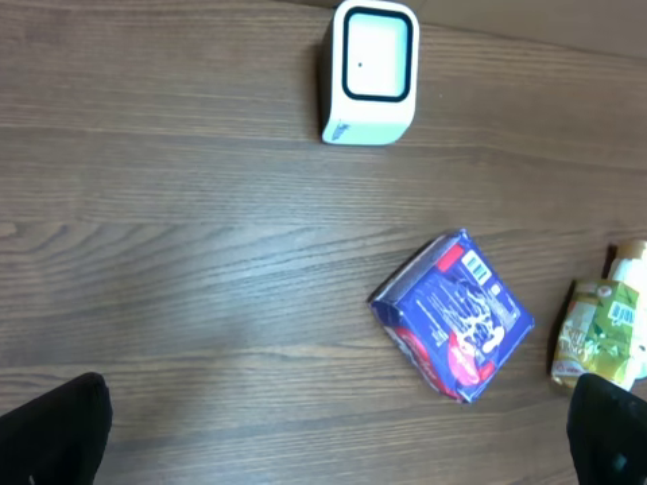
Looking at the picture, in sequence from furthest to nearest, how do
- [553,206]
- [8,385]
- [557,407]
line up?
[553,206]
[557,407]
[8,385]

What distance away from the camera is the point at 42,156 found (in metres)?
0.40

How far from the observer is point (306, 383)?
17.16 inches

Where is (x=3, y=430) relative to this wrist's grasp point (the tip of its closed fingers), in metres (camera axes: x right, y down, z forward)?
(-0.051, -0.005, -0.027)

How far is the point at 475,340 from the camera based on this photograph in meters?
0.43

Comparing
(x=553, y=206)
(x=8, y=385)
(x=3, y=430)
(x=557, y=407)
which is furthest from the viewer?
(x=553, y=206)

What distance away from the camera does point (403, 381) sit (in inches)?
18.28

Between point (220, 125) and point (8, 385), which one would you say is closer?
point (8, 385)

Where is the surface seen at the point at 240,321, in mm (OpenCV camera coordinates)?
(-80, 77, 427)

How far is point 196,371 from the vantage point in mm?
410

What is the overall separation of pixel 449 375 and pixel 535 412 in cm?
17.0

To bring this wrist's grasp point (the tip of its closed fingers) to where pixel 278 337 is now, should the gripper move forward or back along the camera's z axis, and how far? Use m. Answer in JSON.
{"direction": "forward", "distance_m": 0.340}

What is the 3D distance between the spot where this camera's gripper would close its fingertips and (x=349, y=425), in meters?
0.38

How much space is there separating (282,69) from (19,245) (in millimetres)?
307

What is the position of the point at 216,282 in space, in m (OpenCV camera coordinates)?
(-0.104, 0.039, 0.427)

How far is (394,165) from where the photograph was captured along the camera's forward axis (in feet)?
1.63

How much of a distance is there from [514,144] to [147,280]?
458mm

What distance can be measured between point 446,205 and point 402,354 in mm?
180

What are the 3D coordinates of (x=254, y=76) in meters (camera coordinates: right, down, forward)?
(-0.074, -0.177, 0.468)

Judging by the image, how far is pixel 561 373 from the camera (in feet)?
1.62

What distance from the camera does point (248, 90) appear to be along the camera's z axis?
0.46 metres

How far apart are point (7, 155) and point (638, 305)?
2.185 ft

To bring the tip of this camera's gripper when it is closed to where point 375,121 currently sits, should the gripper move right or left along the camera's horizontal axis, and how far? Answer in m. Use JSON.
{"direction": "right", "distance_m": 0.050}

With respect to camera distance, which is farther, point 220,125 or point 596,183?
point 596,183

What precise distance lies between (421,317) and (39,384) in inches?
13.45

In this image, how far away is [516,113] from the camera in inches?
21.95

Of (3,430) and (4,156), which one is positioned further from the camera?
(4,156)
